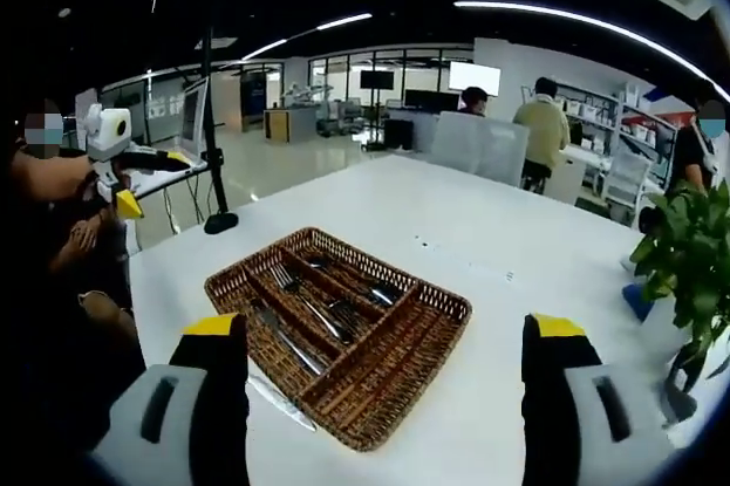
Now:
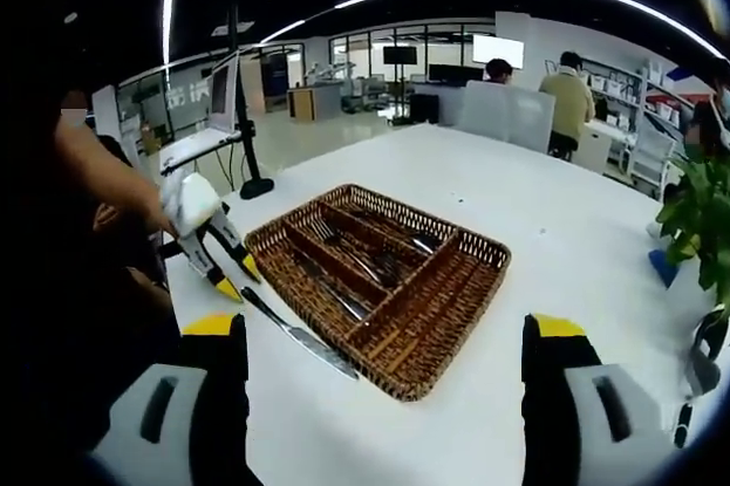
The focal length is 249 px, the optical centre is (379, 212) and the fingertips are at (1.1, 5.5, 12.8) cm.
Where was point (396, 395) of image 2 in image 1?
[352, 446]
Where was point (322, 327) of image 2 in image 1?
[279, 379]
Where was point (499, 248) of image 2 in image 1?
[460, 302]
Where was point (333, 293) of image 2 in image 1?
[290, 344]
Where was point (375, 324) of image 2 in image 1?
[331, 379]
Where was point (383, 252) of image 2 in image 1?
[342, 302]
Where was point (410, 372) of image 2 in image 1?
[365, 425]
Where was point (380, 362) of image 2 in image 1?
[336, 415]
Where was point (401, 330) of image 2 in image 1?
[356, 385]
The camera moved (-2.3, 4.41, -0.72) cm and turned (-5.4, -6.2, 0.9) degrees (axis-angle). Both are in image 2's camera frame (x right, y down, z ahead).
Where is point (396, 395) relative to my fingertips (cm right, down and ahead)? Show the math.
In image 1: (352, 446)
Lens distortion: too large to triangulate
Estimated depth ~ 20.0 cm
Right of the camera ~ 1.7 cm
Down from the camera ~ 18.4 cm
Offset = (right, down, depth) - fingertips = (1.7, 18.4, 20.0) - (1.1, 5.5, 12.8) = (0.6, 12.9, 7.2) cm
Would closing now pinch that exact spot? no
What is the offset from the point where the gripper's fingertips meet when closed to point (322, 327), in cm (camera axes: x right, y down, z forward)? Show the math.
In image 1: (279, 379)
Lens distortion: too large to triangulate
Estimated depth ~ 24.2 cm
Right of the camera ~ -6.1 cm
Down from the camera ~ 12.3 cm
Offset = (right, down, depth) - fingertips = (-6.1, 12.3, 24.2) - (1.1, 5.5, 12.8) = (-7.2, 6.8, 11.4) cm
Would closing now pinch that exact spot? no
